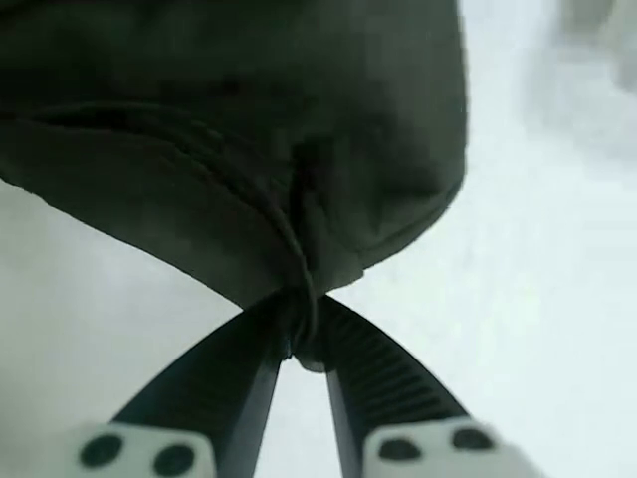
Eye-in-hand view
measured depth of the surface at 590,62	12.9 cm
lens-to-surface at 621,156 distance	14.0 cm
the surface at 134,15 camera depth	12.4 cm
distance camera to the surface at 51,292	16.6 cm
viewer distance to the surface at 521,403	18.0 cm
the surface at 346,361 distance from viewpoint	10.3 cm
